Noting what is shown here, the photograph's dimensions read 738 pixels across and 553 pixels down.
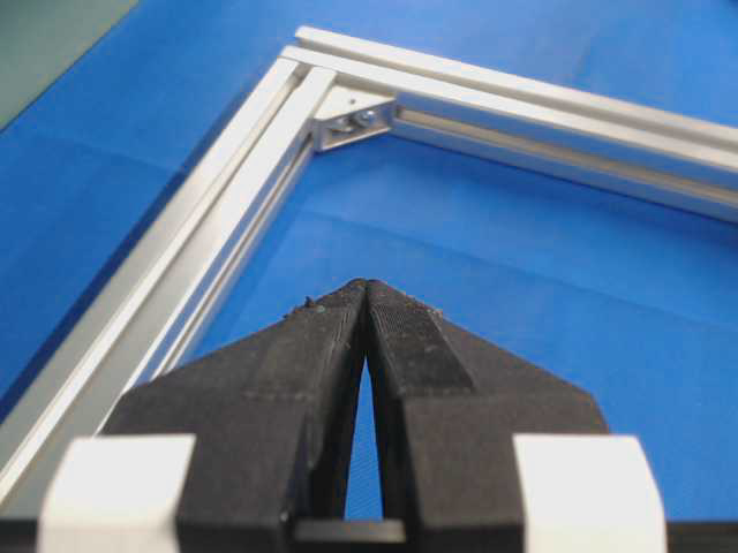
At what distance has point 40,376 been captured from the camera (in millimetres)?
225

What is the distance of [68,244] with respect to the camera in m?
0.301

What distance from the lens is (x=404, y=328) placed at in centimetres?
11.0

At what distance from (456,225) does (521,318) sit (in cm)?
5.4

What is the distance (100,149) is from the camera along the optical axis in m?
0.341

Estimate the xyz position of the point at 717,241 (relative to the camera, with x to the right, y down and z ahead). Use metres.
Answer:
(0.159, -0.013, 0.321)

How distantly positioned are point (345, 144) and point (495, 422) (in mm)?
290

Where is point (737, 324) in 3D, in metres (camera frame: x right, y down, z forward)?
(0.152, 0.021, 0.290)

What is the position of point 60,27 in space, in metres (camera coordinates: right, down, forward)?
(-0.164, -0.136, 0.406)

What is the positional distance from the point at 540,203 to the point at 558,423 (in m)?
0.271

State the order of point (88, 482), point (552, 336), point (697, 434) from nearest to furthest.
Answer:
point (88, 482), point (697, 434), point (552, 336)

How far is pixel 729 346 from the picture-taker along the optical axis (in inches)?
11.13

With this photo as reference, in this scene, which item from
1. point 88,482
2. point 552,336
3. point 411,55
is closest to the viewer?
point 88,482

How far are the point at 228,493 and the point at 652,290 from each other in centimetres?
27.1

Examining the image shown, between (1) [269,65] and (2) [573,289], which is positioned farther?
(1) [269,65]

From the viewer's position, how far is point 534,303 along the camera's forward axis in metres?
0.292

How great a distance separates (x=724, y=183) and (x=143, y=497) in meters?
0.315

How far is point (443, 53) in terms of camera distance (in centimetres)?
40.4

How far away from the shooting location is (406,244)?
0.309 m

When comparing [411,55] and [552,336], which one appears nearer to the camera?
[552,336]

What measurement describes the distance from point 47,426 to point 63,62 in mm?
239

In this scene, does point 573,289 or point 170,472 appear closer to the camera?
point 170,472

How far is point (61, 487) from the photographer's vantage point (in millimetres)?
64
